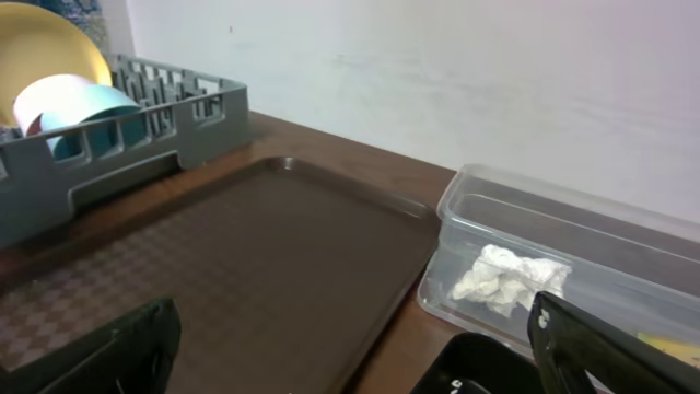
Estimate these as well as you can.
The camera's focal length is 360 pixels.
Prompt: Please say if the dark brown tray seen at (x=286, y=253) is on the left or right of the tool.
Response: left

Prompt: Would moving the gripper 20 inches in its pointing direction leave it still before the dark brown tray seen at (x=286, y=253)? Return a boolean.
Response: False

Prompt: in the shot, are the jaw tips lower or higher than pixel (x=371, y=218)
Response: Lower

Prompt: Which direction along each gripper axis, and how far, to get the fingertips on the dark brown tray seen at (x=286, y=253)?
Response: Left 2.6 inches, down 5.6 inches, forward 9.7 inches

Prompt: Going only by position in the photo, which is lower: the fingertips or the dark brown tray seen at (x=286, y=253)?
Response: The fingertips

